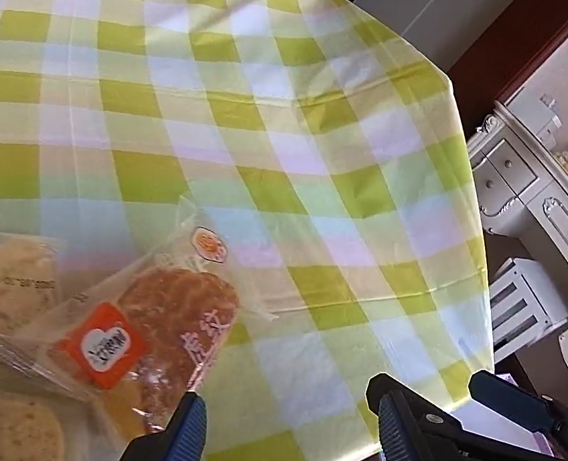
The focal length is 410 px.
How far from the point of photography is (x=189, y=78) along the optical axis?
41.0 centimetres

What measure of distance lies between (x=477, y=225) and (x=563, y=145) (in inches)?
61.68

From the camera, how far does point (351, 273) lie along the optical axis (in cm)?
34.3

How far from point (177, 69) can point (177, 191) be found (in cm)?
18.9

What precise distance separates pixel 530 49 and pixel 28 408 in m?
1.766

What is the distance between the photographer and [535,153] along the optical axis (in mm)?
1250

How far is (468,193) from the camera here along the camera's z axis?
1.327 feet

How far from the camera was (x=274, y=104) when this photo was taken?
0.448 m

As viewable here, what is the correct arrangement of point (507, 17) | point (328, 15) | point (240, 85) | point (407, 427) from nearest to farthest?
point (407, 427) → point (240, 85) → point (328, 15) → point (507, 17)

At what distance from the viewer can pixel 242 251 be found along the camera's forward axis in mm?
287

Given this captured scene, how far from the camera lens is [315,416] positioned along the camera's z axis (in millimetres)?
223

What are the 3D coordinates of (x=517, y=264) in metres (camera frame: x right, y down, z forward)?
(0.719, 0.082, 1.130)

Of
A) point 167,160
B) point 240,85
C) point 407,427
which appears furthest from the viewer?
point 240,85

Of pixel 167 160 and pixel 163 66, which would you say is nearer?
pixel 167 160

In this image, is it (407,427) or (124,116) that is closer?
(407,427)

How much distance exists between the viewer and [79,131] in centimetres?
28.1

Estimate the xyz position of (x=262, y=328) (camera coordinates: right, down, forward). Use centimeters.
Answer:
(-1.4, 6.0, 24.9)

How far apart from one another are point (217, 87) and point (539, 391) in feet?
6.286

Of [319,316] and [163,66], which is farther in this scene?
[163,66]

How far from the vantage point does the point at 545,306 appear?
106.7 centimetres

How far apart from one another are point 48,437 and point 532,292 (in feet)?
4.179

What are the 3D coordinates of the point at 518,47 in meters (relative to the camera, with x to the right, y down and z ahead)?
(0.902, -0.766, 1.332)

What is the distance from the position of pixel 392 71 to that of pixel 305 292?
1.019ft
